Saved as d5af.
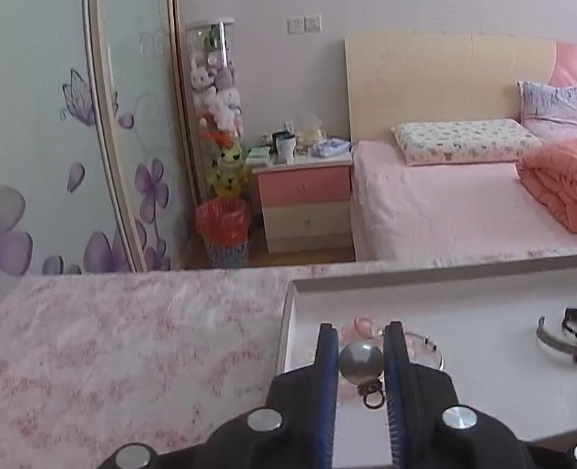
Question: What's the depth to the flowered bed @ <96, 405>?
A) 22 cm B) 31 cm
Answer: B

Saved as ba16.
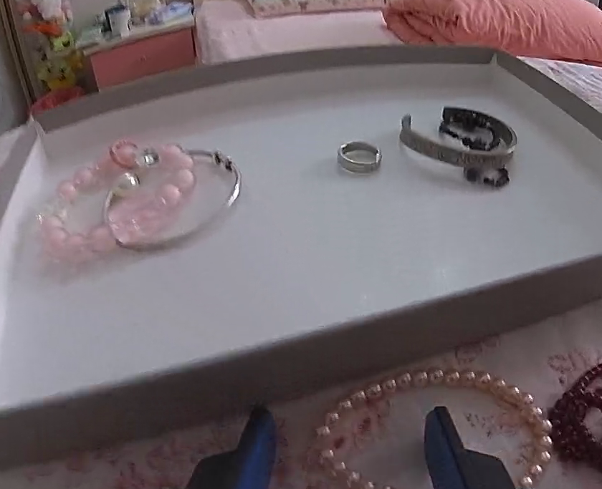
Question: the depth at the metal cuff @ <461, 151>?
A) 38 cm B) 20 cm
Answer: B

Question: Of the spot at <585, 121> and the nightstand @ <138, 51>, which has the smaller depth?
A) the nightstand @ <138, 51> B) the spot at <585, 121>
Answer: B

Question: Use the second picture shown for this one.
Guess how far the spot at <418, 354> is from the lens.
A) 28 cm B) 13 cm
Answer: B

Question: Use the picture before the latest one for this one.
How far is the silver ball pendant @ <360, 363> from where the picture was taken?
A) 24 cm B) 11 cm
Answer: B

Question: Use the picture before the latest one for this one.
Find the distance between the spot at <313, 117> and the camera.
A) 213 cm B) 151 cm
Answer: A

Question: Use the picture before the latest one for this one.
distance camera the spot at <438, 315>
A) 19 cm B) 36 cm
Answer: B

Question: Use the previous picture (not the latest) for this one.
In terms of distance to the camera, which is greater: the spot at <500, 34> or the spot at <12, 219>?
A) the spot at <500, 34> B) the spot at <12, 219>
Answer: A

